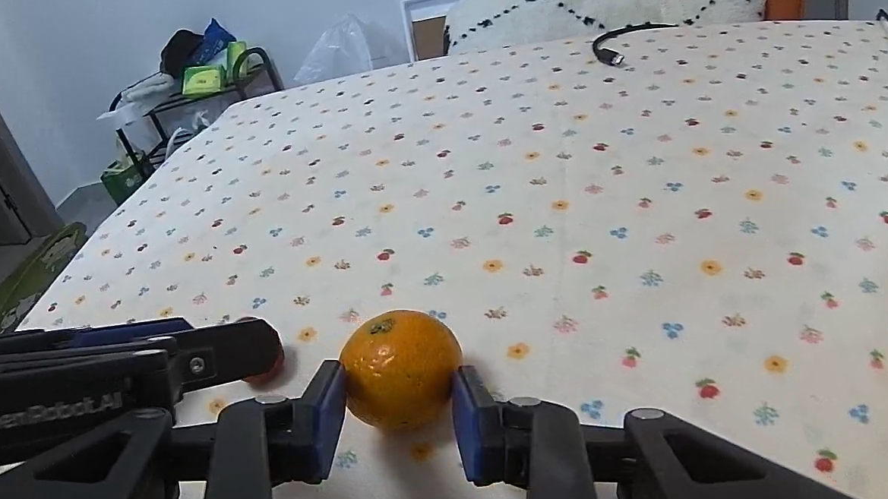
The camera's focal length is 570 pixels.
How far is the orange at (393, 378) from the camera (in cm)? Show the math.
True span ≈ 3.3 cm
Endpoints: (376, 427), (417, 311)
Span in pixels = sqrt((417 - 376)^2 + (427 - 311)^2) = 123 px
Distance = focal length * true span / span in pixels = 570 * 3.3 / 123 = 15.3 cm
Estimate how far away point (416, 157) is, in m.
0.329
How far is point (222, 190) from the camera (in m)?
0.374
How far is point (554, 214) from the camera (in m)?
0.248
